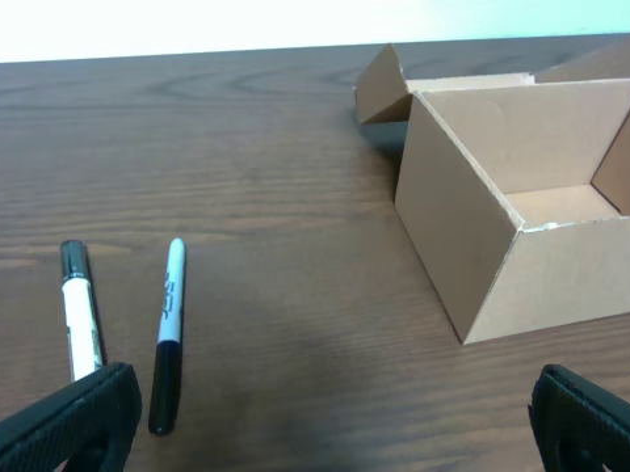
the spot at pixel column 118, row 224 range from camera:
32.9 cm
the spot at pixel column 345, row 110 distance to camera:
46.1 cm
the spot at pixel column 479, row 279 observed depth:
23.0 cm
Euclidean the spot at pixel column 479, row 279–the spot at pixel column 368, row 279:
8.3 cm
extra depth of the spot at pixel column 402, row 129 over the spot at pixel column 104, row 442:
34.8 cm
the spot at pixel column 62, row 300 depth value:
27.8 cm
